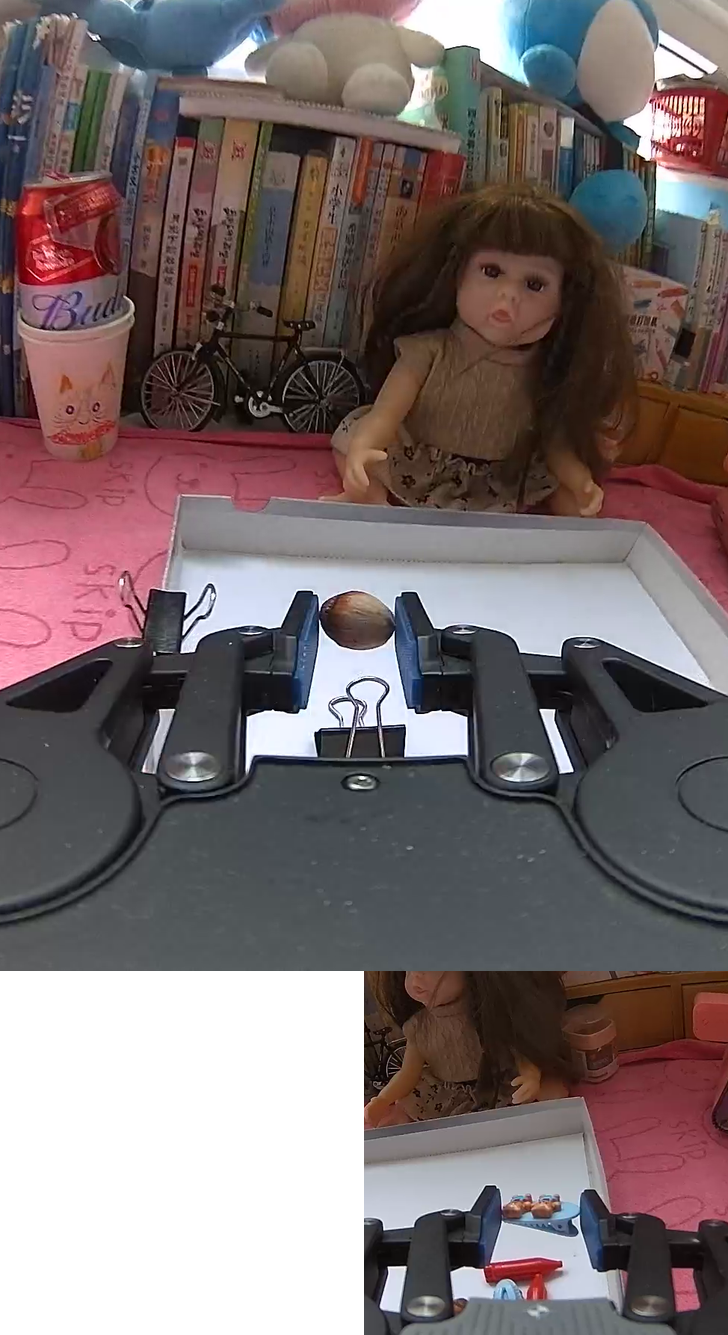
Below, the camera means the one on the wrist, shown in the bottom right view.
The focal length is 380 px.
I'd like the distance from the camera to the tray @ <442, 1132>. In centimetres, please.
32.4 cm, roughly.
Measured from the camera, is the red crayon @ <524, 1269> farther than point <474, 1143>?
no
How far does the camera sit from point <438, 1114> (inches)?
Depth: 15.7 in.
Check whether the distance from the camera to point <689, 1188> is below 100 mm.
no
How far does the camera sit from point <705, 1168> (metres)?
Its depth is about 0.264 m.
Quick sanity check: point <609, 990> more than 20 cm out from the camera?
yes
